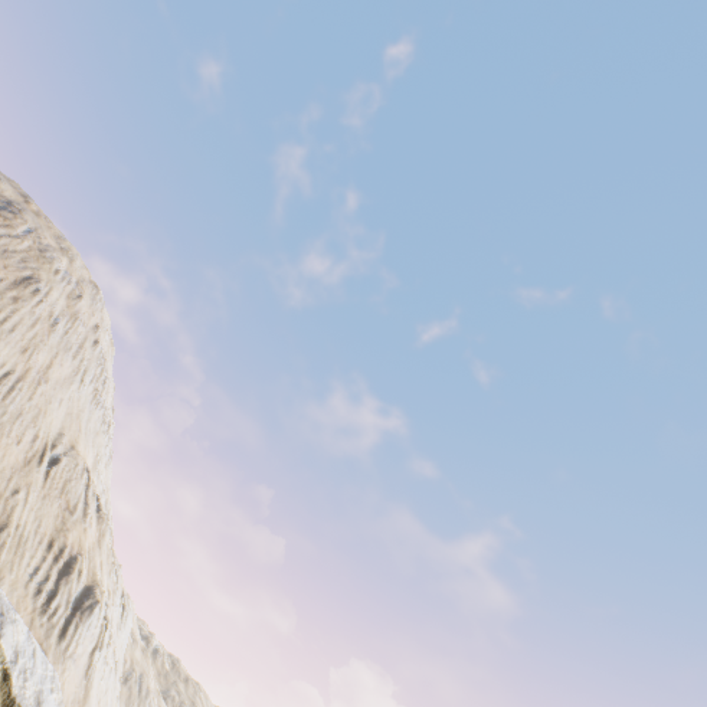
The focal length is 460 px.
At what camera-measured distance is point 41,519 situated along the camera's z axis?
132 ft

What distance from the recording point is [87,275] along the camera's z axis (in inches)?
3024

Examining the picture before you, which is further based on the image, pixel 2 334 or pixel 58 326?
pixel 58 326

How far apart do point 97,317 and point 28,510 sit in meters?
42.6

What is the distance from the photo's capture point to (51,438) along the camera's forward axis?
48.9m

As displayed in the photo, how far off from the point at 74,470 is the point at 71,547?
10.3 meters

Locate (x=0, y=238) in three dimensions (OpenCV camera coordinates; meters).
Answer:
(-41.69, -13.12, 53.12)

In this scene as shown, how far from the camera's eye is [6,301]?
48.0 metres

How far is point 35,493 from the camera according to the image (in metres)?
41.2

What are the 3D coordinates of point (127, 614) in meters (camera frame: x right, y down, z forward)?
(-38.37, 43.76, 72.22)

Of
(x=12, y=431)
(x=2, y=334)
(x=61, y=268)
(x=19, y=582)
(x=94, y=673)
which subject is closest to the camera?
(x=19, y=582)

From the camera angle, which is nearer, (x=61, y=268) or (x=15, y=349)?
(x=15, y=349)

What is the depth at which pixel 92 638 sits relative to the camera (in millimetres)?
37963

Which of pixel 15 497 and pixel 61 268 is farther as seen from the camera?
pixel 61 268

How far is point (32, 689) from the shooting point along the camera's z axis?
15.3 metres

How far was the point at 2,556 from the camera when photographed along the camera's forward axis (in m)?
32.9

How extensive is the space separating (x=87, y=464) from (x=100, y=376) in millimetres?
18468

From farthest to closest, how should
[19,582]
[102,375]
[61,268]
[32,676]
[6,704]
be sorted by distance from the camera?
[102,375] > [61,268] > [19,582] > [32,676] > [6,704]

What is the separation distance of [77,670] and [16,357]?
30443 millimetres

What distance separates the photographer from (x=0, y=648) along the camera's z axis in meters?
14.6

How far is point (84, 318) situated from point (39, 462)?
30.2 meters

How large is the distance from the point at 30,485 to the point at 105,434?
31.9 meters

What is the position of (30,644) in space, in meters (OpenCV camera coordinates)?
(-12.48, 11.18, 16.31)
